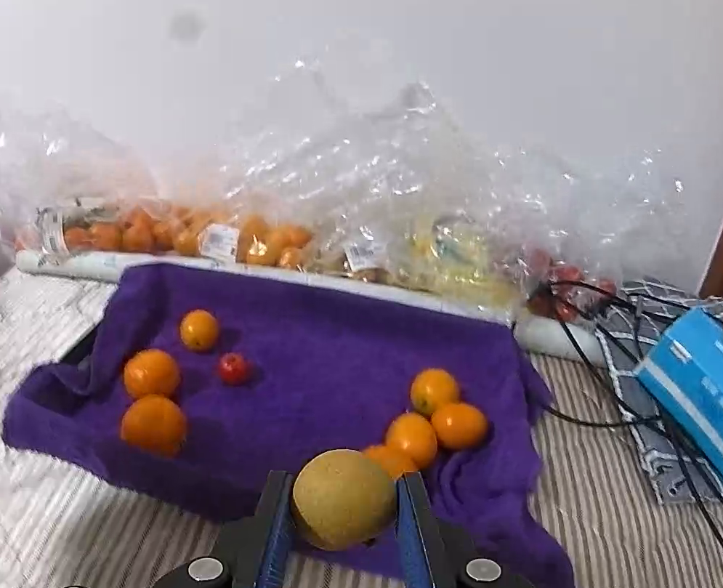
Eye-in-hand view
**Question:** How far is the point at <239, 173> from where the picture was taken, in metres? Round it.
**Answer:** 0.48

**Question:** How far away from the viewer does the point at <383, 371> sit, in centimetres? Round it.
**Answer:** 34

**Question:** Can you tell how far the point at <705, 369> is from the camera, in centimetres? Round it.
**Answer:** 26

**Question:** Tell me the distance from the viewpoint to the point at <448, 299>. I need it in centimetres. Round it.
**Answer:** 39

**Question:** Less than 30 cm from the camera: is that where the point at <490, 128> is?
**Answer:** nope

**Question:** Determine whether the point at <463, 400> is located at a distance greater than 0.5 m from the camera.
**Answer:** nope

